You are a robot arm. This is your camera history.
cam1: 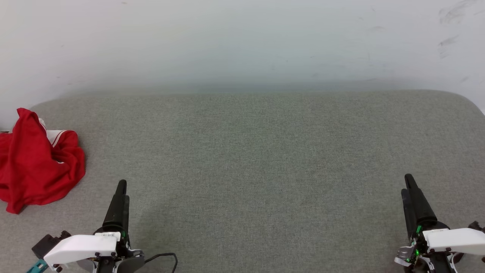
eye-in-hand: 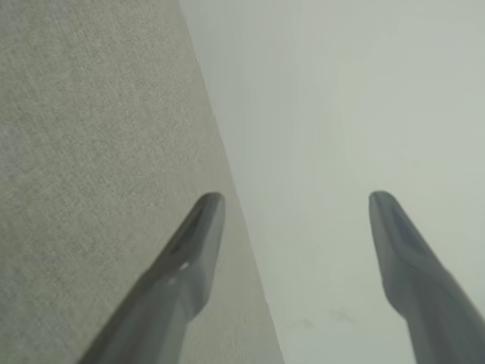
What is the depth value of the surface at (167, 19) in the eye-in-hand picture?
0.330 meters
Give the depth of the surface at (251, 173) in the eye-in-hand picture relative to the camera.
0.716 meters
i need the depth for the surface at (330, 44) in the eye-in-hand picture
0.559 meters
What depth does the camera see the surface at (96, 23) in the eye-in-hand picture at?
0.231 meters
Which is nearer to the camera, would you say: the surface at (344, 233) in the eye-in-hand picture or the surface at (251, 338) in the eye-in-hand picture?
The surface at (251, 338) in the eye-in-hand picture
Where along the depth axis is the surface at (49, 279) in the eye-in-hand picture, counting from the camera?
0.185 meters
